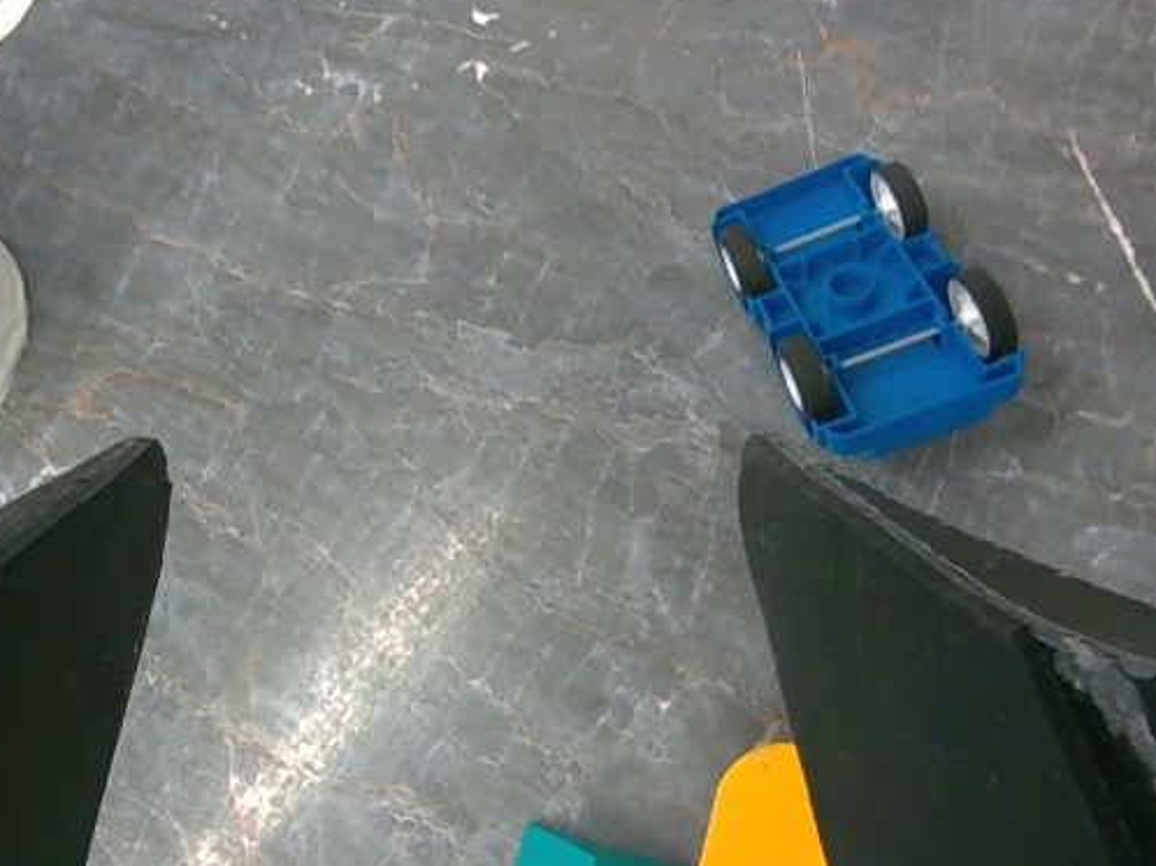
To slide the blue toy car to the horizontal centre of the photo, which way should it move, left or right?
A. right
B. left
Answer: B. left
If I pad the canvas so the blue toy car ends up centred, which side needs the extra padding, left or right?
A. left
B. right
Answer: B. right
